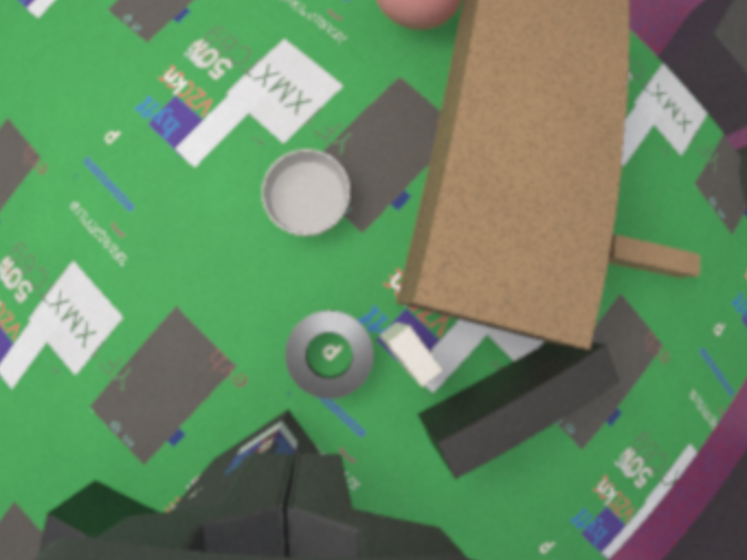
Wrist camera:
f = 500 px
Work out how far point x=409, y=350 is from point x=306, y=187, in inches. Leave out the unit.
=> 5.5
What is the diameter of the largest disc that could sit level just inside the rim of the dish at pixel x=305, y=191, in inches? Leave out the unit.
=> 2.2
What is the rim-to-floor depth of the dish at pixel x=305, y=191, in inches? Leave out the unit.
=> 0.7
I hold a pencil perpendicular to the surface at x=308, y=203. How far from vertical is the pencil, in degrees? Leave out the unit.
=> 0
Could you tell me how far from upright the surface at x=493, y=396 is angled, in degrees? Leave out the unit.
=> 0
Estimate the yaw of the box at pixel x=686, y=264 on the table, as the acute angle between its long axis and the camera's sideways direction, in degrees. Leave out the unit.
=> 8
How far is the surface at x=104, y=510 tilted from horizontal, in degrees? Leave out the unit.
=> 90
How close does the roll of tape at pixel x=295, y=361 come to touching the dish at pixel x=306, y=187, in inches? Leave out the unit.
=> 2.0
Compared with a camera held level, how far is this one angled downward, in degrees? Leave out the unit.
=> 85
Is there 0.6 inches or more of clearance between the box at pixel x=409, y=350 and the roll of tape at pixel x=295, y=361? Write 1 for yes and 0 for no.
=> 0
